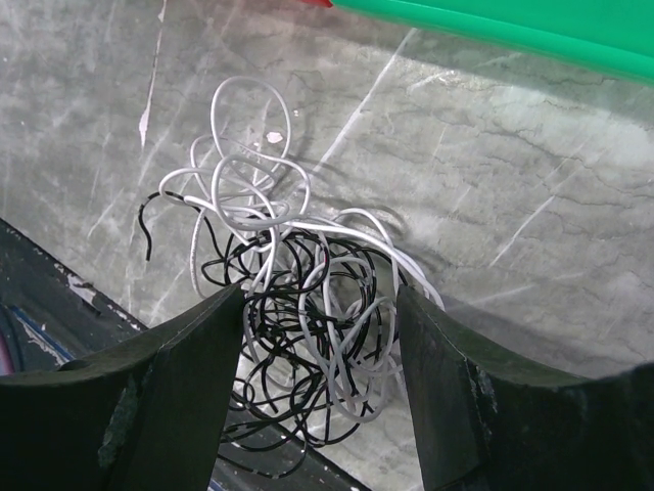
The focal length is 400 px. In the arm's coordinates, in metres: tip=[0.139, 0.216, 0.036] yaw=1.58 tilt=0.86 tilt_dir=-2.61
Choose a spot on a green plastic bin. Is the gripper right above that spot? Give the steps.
Green plastic bin: pixel (600, 35)
Going straight down, the gripper lands at: (350, 280)
Gap right in the picture ≈ 0.081 m
Gap up in the picture ≈ 0.075 m
Picture right, in the arm's axes = (cos(yaw), sin(yaw)) = (cos(1.58), sin(1.58)) = (-0.009, 1.000)
Picture up, in the arm's axes = (-sin(yaw), cos(yaw)) = (-1.000, -0.009)
Move = gap right * picture right + gap up * picture up = 0.081 * (-0.009, 1.000) + 0.075 * (-1.000, -0.009) = (-0.076, 0.080) m
Goal = tip + move = (0.139, 0.216) + (-0.076, 0.080) = (0.063, 0.296) m
Length of the move = sqrt((-0.076)^2 + 0.080^2) = 0.110 m
Lined up (within 0.02 m)? 0.110 >= 0.02, so no
